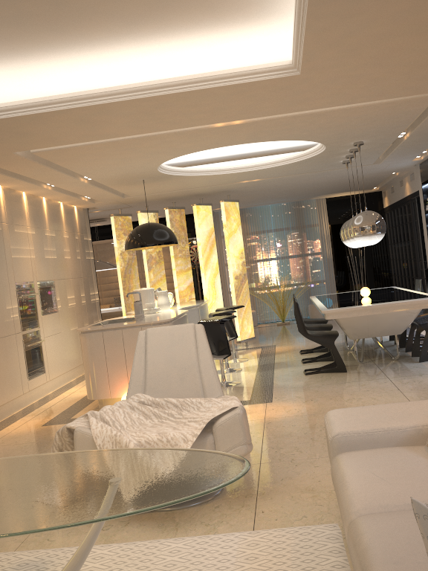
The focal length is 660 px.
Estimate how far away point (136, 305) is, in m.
7.47
